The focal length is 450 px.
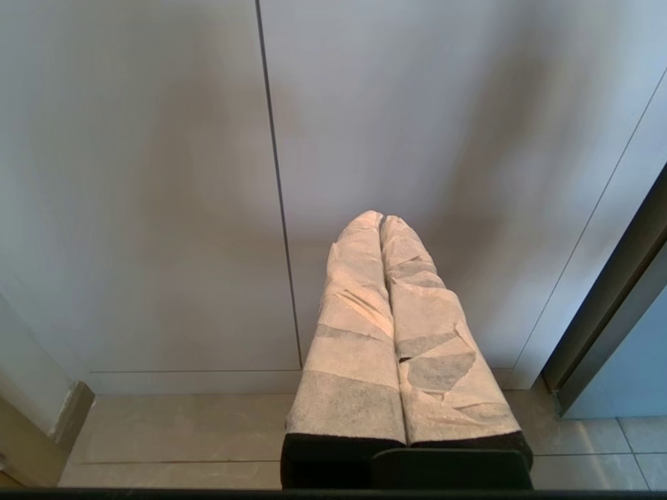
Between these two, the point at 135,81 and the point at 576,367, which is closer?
the point at 135,81

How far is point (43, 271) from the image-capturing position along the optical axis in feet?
2.328

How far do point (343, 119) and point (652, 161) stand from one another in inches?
16.99

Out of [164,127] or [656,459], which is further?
[656,459]

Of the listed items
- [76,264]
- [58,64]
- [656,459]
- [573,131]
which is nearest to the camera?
[58,64]

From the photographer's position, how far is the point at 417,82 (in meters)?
0.521

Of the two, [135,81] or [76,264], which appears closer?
[135,81]

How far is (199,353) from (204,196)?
40.6 cm

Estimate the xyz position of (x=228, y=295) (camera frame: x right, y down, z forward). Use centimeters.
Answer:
(-17.8, 7.7, 77.5)

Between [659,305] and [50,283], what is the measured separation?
96.7cm

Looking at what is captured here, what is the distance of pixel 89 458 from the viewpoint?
0.930m

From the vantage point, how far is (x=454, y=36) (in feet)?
1.600

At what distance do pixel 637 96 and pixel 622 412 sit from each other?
0.740 m

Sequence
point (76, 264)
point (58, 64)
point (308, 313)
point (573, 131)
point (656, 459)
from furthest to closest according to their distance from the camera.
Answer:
point (656, 459)
point (308, 313)
point (76, 264)
point (573, 131)
point (58, 64)

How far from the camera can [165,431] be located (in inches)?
38.21

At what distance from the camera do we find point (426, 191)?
2.081 feet

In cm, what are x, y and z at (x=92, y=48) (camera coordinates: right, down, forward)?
(-25.2, -21.0, 47.7)

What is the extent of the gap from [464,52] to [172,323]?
646 millimetres

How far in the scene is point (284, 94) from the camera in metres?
0.524

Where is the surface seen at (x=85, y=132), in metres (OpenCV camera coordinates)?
(-0.296, -0.140, 0.543)

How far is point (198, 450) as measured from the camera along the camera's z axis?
3.106 ft

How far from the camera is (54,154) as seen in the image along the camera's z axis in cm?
56.3

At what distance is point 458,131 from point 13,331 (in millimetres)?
783
